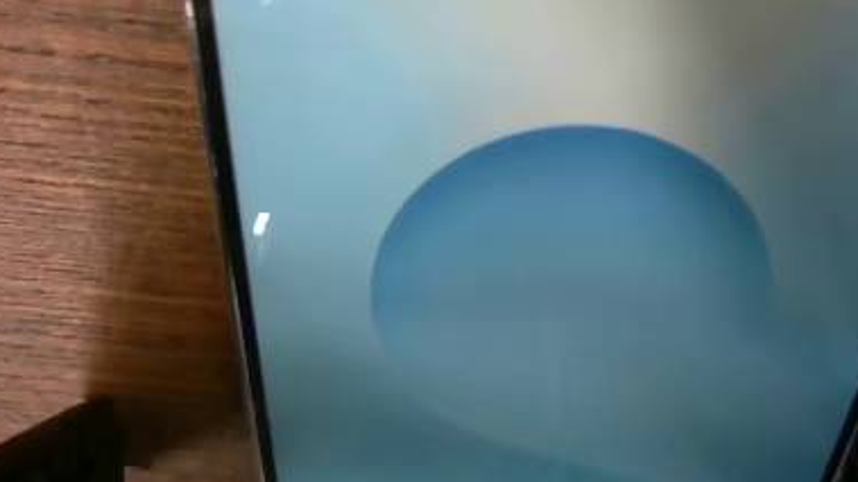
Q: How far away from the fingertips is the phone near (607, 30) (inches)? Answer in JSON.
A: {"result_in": 2.3}
